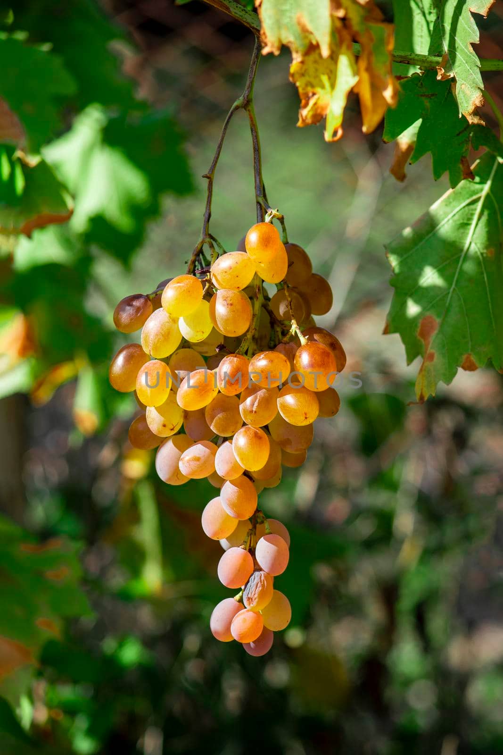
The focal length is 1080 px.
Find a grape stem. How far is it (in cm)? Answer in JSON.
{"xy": [257, 162], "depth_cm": 46.0}
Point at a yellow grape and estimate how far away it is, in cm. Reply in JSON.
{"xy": [160, 334], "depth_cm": 46.9}
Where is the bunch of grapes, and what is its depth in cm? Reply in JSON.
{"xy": [233, 403], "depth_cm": 46.8}
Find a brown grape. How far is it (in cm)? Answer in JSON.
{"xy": [172, 459], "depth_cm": 48.3}
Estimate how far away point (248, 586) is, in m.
0.459
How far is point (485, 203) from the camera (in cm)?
56.3
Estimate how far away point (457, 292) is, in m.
0.553
